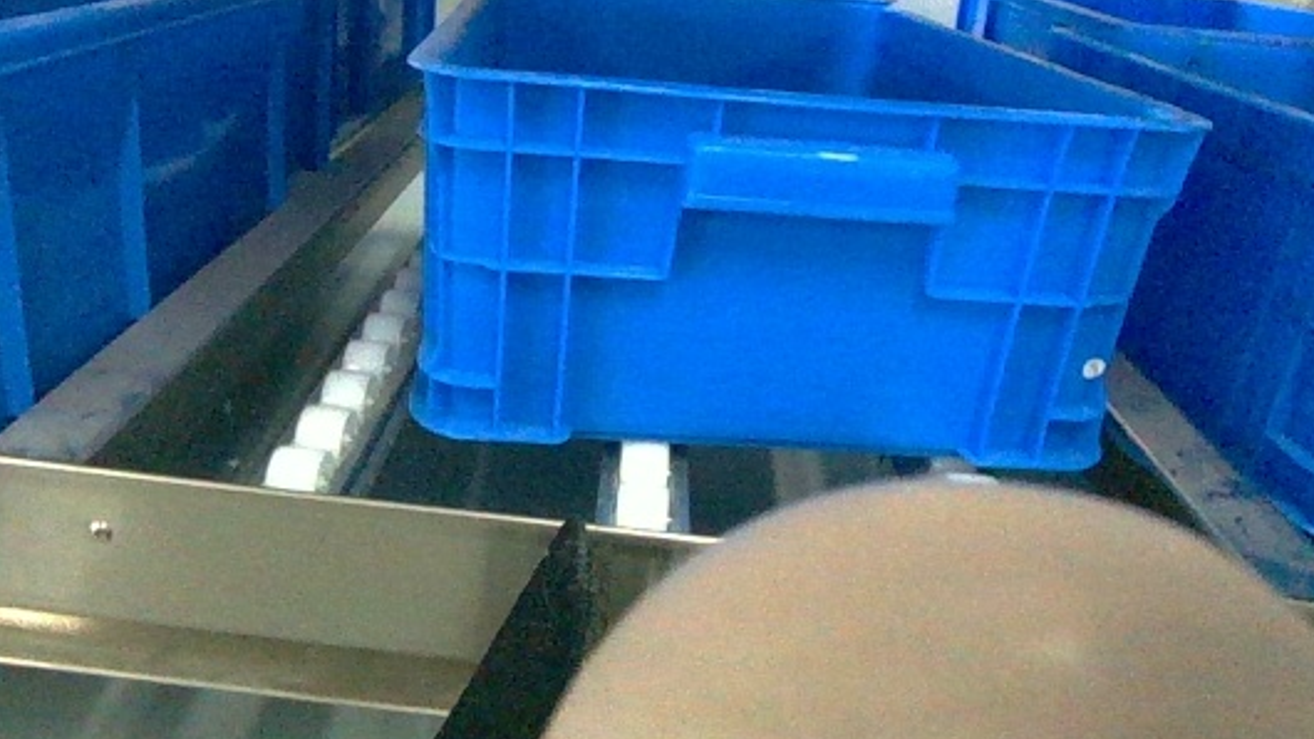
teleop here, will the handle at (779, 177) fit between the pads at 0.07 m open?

yep

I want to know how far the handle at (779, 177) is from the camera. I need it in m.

0.383 m

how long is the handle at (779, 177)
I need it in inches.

4.0 in

